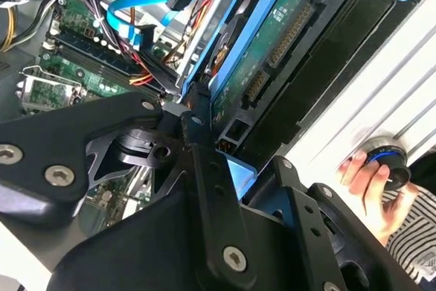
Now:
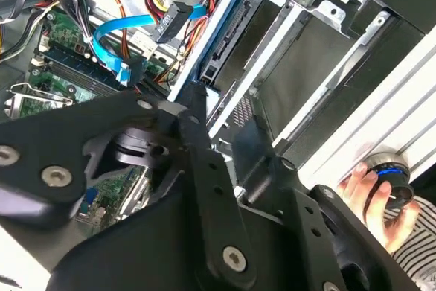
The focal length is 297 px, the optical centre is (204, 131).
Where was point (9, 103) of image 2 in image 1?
[21, 85]
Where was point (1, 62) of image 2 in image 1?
[14, 47]
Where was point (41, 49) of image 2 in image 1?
[52, 32]
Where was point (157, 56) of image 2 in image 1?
[163, 41]
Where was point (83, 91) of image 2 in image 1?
[92, 74]
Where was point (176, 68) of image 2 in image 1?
[181, 51]
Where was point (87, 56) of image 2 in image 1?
[96, 39]
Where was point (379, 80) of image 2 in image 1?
[374, 48]
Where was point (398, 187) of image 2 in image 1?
[395, 168]
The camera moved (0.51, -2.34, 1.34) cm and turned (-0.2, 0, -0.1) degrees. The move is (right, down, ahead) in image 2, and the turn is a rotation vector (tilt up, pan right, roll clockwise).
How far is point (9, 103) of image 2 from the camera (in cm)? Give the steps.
Match in image 1: (21, 85)
Lens distortion: small
Without the rotation = (21, 85) rotated by (0.2, 0, 0.1) degrees = (21, 84)
Disparity in y = 84 - 103 = -19 px
Pixels from centre = 84 - 131 = -47 px
Depth = (focal length * move down - pixels from centre * move ahead) / disparity = (297 * (-2.34) - (-47) * 1.34) / (-19) = (-694.98 - (-62.98)) / (-19) = -632 / (-19) = 33.3 cm
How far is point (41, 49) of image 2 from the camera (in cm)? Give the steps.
Match in image 1: (52, 32)
Lens distortion: small
Without the rotation = (52, 32) rotated by (0.2, 0, 0.1) degrees = (52, 31)
Disparity in y = 31 - 49 = -18 px
Pixels from centre = 31 - 131 = -100 px
Depth = (focal length * move down - pixels from centre * move ahead) / disparity = (297 * (-2.34) - (-100) * 1.34) / (-18) = (-694.98 - (-134)) / (-18) = -560.98 / (-18) = 31.2 cm
